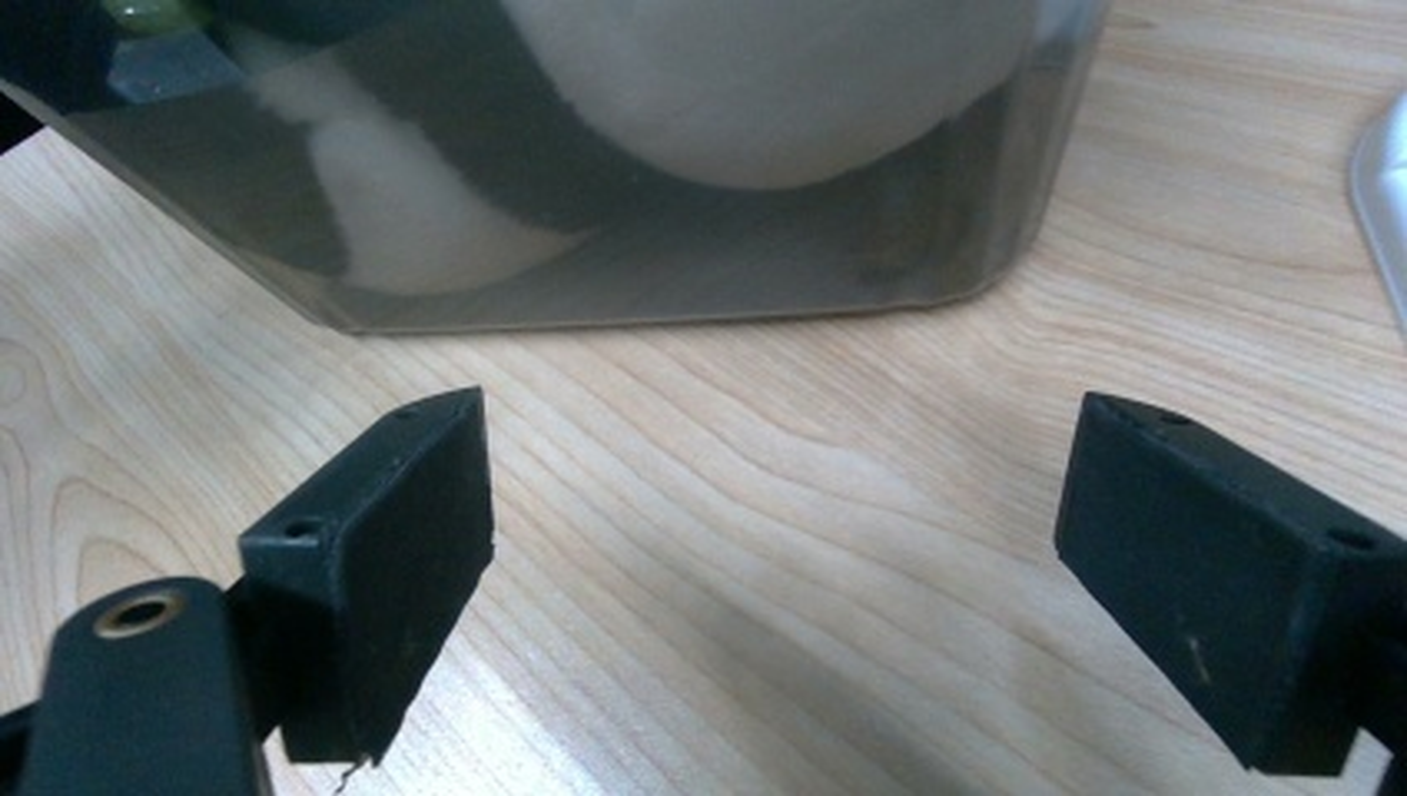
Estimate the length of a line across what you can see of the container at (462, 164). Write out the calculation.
Actual size: about 18.0 cm
Edges: (107, 165), (1056, 165)
Apparent size = 1056 - 107 = 949 px
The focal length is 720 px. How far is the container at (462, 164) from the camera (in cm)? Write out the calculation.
Depth = focal length * actual size / apparent size = 720 * 18.0 / 949 = 13.7 cm
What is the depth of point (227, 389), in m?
0.205
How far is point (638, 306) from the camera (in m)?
0.165
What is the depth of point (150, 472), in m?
0.194
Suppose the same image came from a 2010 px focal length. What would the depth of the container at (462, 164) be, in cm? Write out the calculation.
Depth = focal length * actual size / apparent size = 2010 * 18.0 / 949 = 38.1 cm
